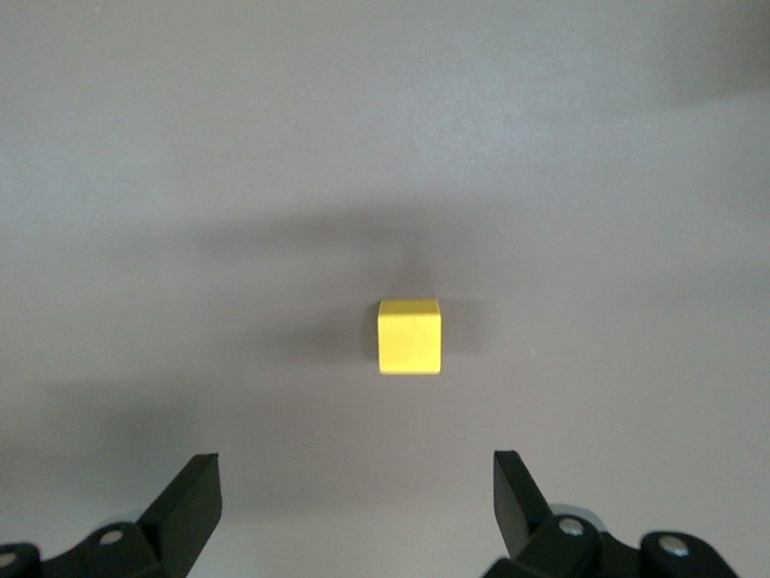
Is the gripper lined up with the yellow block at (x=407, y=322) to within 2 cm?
no
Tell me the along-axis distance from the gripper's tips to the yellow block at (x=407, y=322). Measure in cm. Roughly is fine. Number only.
21
